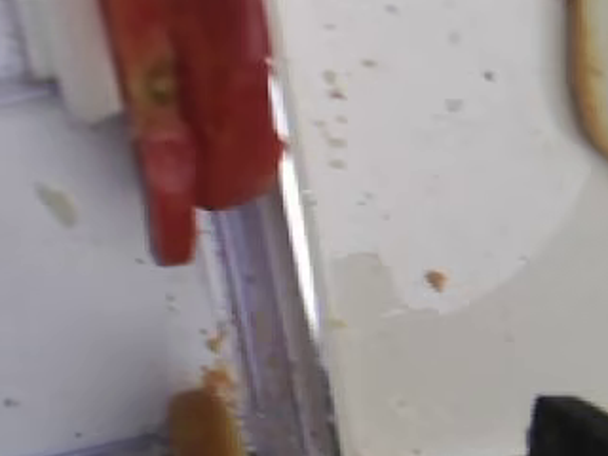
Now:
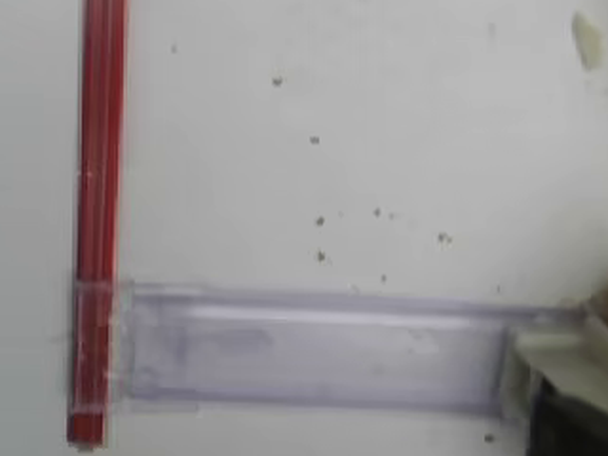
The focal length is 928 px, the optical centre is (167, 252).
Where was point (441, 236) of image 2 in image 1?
[7, 402]
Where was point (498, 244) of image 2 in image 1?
[58, 395]
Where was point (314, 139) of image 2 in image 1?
out of view
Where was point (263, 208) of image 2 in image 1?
out of view
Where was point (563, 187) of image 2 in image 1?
[94, 331]
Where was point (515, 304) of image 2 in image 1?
[98, 443]
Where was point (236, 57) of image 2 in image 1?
out of view
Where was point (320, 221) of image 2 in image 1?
out of view
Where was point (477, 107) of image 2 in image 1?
out of view
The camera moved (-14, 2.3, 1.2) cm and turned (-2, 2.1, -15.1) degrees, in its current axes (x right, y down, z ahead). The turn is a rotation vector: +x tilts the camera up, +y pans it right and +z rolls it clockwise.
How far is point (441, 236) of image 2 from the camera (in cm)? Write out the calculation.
Same point in image 1: (7, 402)
Lens distortion: small
Without the rotation = (7, 402) rotated by (2, -2.1, 15.1) degrees = (-57, 319)
Parallax in x = -57 - 441 = -498 px
Pixels from centre = -57 - 167 = -224 px
Depth = (focal length · move right - pixels from centre · move ahead) / parallax = (928 · (-14) - (-224) · 1.2) / (-498) = (-12992 - (-268.8)) / (-498) = -12723.2 / (-498) = 25.5 cm
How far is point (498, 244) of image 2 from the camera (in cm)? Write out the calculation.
Same point in image 1: (58, 395)
Lens distortion: small
Without the rotation = (58, 395) rotated by (2, -2.1, 15.1) degrees = (-5, 325)
Parallax in x = -5 - 498 = -503 px
Pixels from centre = -5 - 167 = -172 px
Depth = (focal length · move right - pixels from centre · move ahead) / parallax = (928 · (-14) - (-172) · 1.2) / (-503) = (-12992 - (-206.4)) / (-503) = -12785.6 / (-503) = 25.4 cm
